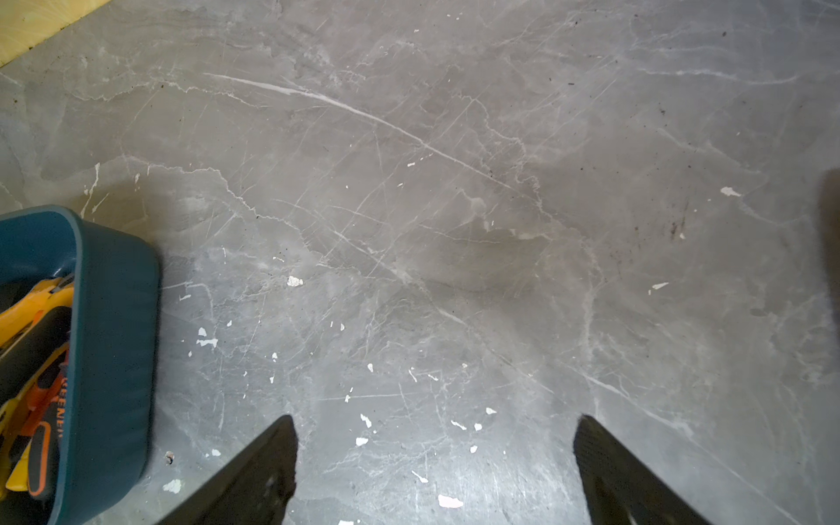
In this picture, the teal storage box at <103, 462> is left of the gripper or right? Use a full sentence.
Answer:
To line up with the teal storage box at <103, 462>, the gripper must shift left.
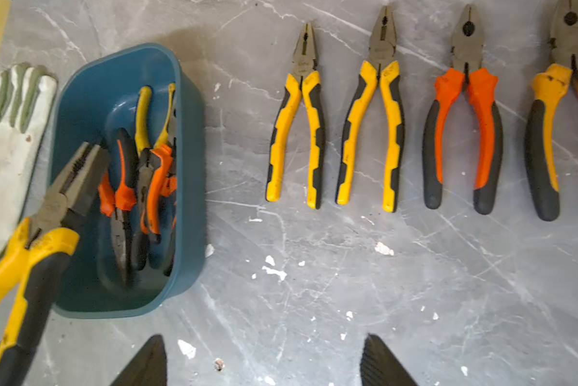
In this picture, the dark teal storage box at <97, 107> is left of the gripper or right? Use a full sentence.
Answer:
To line up with the dark teal storage box at <97, 107>, the gripper must shift left.
